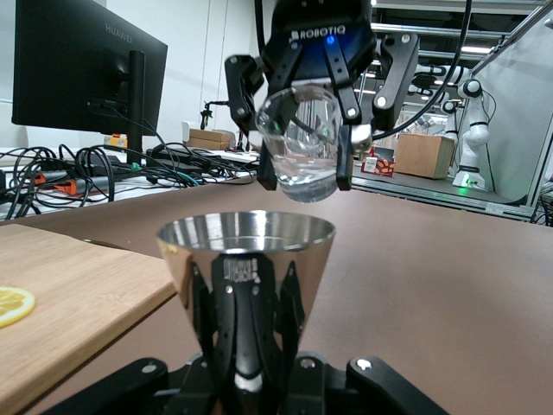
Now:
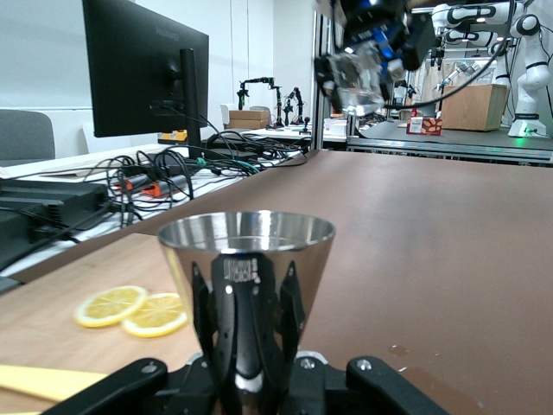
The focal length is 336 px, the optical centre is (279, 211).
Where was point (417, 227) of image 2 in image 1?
[341, 251]
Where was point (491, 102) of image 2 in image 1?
[440, 153]
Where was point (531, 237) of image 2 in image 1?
[450, 270]
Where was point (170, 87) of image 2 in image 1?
[115, 88]
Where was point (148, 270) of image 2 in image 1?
[1, 262]
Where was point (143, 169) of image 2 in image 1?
[64, 164]
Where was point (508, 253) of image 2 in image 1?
[424, 284]
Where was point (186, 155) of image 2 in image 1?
[124, 159]
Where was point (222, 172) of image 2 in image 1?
[158, 181]
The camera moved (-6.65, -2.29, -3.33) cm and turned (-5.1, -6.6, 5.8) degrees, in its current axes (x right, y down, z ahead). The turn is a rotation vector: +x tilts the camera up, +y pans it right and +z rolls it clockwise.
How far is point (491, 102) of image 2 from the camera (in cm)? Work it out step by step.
Match in image 1: (440, 153)
Lens distortion: small
Corrected for the turn = (440, 153) rotated by (5.1, 6.6, -5.8) degrees = (486, 97)
Disparity in x = 486 - 491 = -5 px, too small to triangulate
Depth: about 241.5 cm
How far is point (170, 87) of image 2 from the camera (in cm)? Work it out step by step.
Match in image 1: (115, 88)
Lens distortion: small
Corrected for the turn = (115, 88) rotated by (5.1, 6.6, -5.8) degrees = (143, 75)
Disparity in x = 143 - 170 = -27 px
Pixels from centre = 143 - 279 = -136 px
Depth = (focal length * move right - pixels from centre * move ahead) / disparity = (336 * (-6.65) - (-136) * (-3.33)) / (-27) = (-2234.4 - 452.88) / (-27) = -2687.28 / (-27) = 99.5 cm
